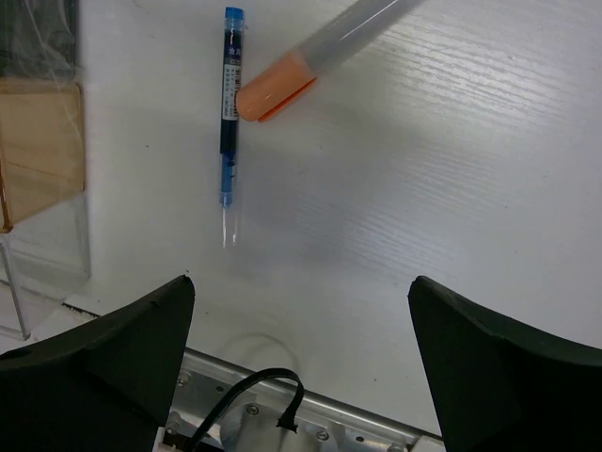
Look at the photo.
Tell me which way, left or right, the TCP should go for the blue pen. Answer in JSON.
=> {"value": "left"}
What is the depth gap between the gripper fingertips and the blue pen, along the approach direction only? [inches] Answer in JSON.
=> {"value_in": 5.2}
